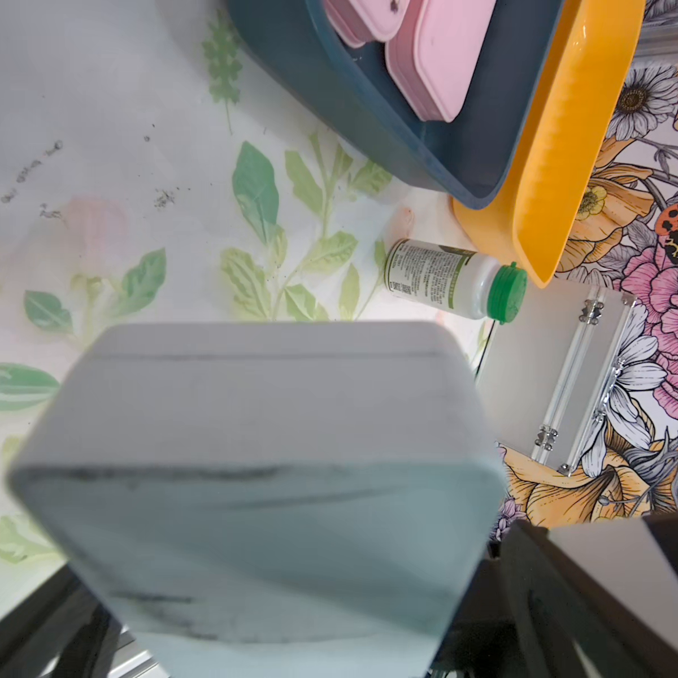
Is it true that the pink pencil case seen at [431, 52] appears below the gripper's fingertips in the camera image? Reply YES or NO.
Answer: NO
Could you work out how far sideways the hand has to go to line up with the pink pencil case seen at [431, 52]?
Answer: Right by 6.9cm
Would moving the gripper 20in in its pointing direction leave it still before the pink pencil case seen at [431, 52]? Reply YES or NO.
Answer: NO
